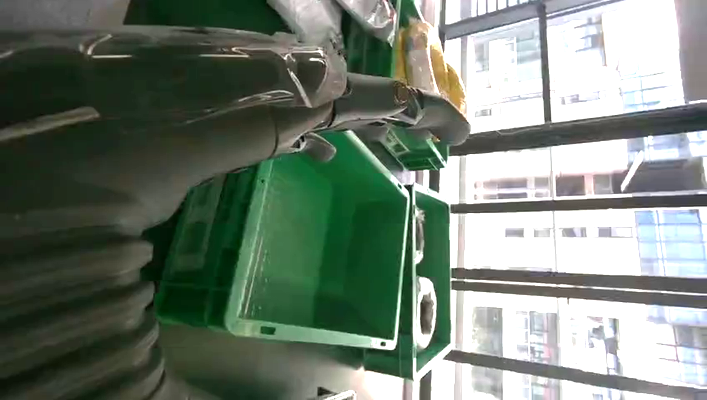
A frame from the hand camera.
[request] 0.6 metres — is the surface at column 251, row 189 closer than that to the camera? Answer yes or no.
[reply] Yes
